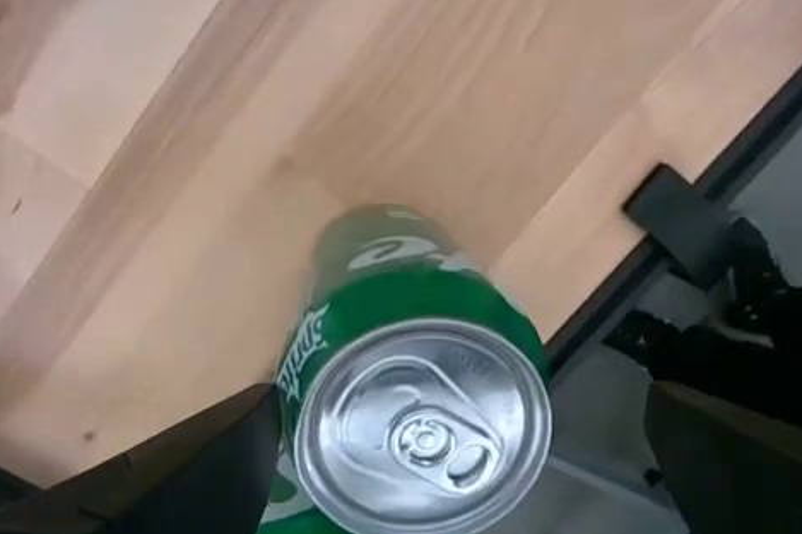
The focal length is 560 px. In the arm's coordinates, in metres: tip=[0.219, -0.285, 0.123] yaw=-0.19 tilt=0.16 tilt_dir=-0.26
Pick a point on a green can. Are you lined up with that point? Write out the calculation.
Green can: pixel (424, 425)
Spot straight below the gripper: (458, 398)
Gap right in the image ≈ -0.007 m
Gap up in the image ≈ -0.005 m
Image right, in the arm's axes = (cos(yaw), sin(yaw)) = (cos(-0.19), sin(-0.19)) = (0.982, -0.189)
Image up, in the arm's axes = (-sin(yaw), cos(yaw)) = (0.189, 0.982)
Move = gap right × image right + gap up × image up = -0.007 × (0.982, -0.189) + (-0.005) × (0.189, 0.982) = (-0.008, -0.004) m
New position = tip + move = (0.219, -0.285) + (-0.008, -0.004) = (0.211, -0.289) m
Distance to move = √((-0.008)² + (-0.004)²) = 0.009 m
Lined up (within 0.02 m)? 0.009 < 0.02, so yes
